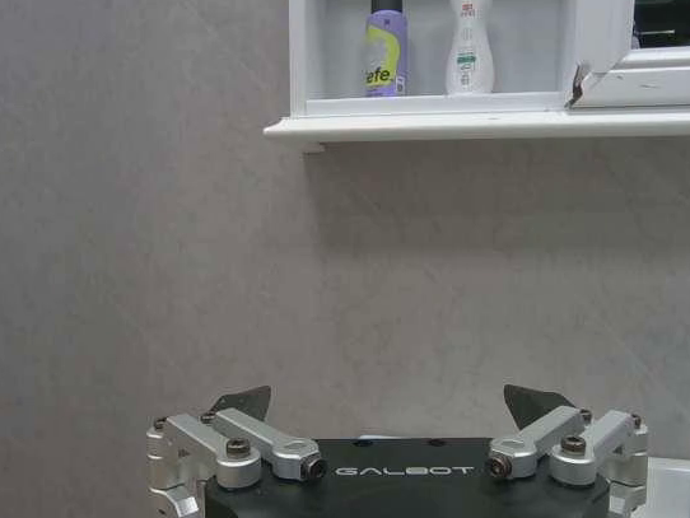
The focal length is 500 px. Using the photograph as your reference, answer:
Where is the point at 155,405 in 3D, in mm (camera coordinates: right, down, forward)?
(-271, 211, 713)

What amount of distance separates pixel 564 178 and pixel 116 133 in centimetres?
57.4

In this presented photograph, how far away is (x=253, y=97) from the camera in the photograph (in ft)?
2.08

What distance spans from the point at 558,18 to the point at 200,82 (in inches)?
17.11

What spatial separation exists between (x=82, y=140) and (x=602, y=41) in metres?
0.64

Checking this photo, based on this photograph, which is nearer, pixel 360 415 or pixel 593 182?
pixel 593 182

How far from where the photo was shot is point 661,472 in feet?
1.79

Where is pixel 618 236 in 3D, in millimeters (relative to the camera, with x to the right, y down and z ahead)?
(312, -26, 555)

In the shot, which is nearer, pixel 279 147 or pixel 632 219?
pixel 632 219

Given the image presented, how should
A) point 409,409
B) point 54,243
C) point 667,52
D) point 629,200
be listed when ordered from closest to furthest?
point 667,52 → point 629,200 → point 409,409 → point 54,243

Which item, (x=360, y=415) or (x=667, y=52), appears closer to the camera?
(x=667, y=52)

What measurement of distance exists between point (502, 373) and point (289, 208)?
1.104 ft

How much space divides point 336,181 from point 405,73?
152mm

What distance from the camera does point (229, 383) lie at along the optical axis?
68.4cm

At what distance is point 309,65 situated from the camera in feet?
1.75

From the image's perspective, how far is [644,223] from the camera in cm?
54.8

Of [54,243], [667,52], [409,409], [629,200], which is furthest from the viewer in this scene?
[54,243]

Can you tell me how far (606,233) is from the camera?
1.830 feet

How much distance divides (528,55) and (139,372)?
2.154 feet

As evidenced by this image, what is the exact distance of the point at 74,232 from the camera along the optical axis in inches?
28.02

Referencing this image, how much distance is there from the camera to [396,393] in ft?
2.08

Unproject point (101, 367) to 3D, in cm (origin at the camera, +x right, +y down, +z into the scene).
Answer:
(-35.4, 15.8, 72.6)

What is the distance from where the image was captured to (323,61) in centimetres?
59.4
